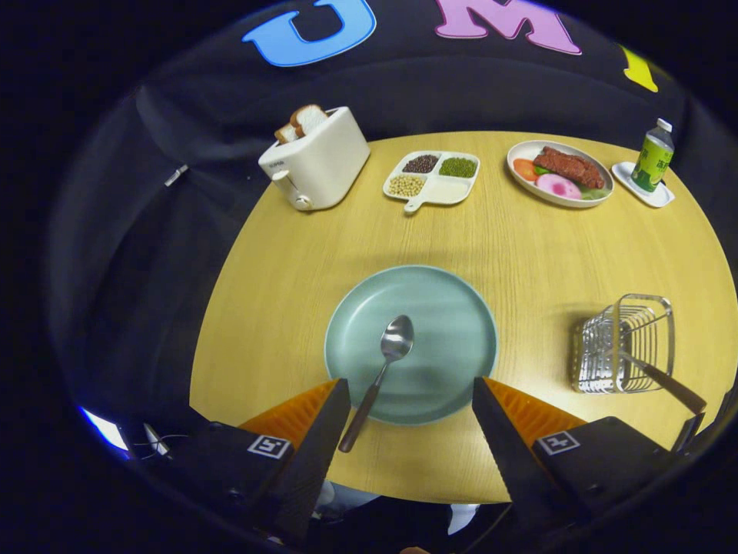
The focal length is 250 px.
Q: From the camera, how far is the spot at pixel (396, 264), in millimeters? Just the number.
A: 342
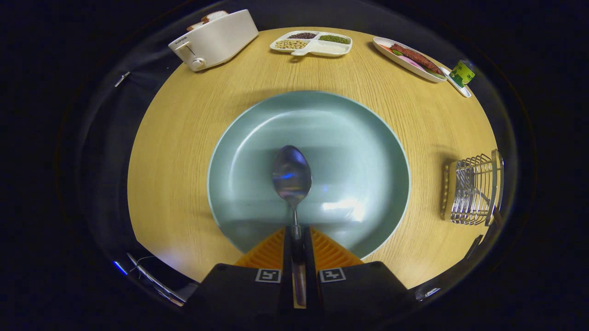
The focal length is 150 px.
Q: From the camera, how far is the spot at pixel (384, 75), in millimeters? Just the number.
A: 171
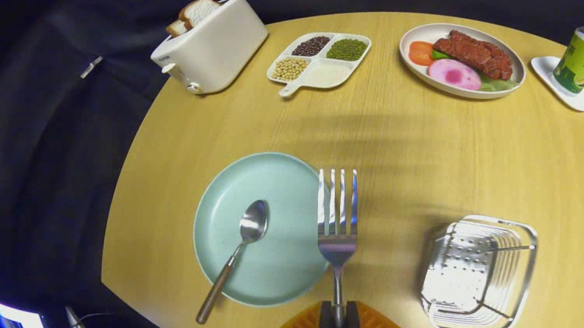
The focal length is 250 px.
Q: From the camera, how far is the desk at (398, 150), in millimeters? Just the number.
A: 286
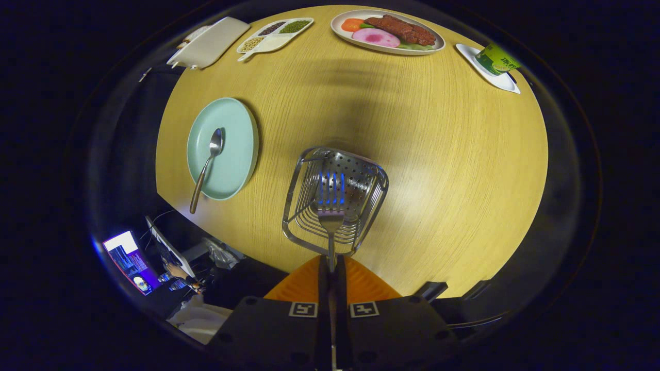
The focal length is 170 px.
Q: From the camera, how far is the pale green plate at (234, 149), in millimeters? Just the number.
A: 247
